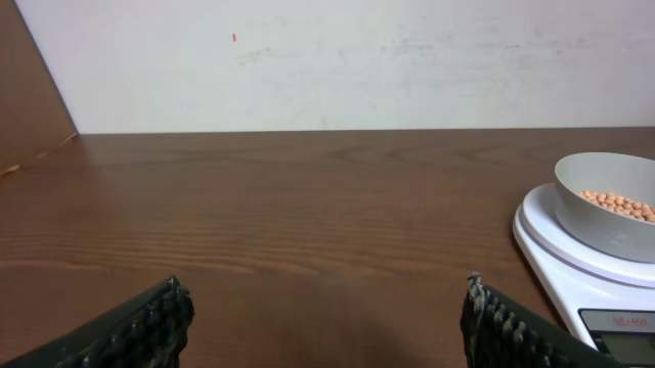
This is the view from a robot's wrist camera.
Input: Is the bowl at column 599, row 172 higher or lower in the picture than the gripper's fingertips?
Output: higher
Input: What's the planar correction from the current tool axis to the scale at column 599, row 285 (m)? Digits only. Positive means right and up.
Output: (+0.215, -0.116)
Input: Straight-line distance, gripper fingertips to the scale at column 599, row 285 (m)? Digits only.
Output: 0.277
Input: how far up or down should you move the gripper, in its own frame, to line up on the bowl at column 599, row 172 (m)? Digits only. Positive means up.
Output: -0.062
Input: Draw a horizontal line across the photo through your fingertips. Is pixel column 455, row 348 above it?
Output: no
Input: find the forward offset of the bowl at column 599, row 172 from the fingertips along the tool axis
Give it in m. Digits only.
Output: 0.232
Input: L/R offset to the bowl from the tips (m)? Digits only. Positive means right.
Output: +0.270
